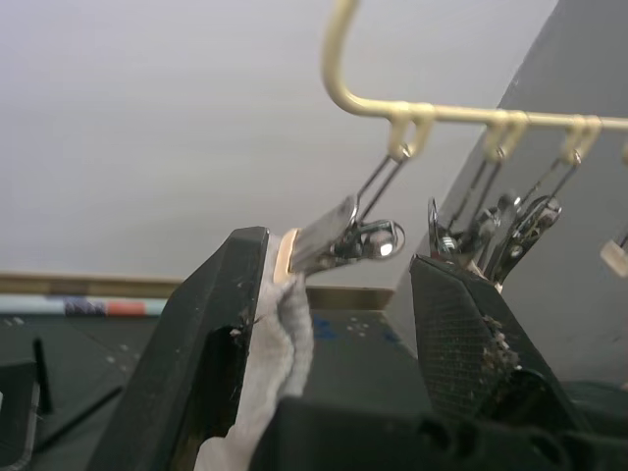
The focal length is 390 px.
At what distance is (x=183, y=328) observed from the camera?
65 mm

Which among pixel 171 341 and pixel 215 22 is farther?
pixel 215 22

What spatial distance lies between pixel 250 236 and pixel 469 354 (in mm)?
52

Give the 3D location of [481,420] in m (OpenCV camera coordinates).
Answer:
(0.029, 0.032, 0.067)

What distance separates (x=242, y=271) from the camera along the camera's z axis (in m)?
0.077

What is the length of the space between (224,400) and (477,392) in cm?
4.6

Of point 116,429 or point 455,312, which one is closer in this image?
point 116,429

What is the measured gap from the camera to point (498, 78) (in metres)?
0.812

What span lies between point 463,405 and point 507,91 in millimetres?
956

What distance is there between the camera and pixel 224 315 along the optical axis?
0.067m

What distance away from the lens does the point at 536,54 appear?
80.2 cm

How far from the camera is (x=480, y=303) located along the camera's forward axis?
7.6 centimetres

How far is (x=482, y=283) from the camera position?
8.3cm

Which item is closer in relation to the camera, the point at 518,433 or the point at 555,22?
the point at 518,433

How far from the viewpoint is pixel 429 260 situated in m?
0.102

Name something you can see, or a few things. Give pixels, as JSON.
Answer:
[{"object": "sock", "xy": [285, 344]}]

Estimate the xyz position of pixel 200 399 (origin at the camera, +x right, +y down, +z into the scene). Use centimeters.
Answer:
(-1.9, 2.7, 6.4)
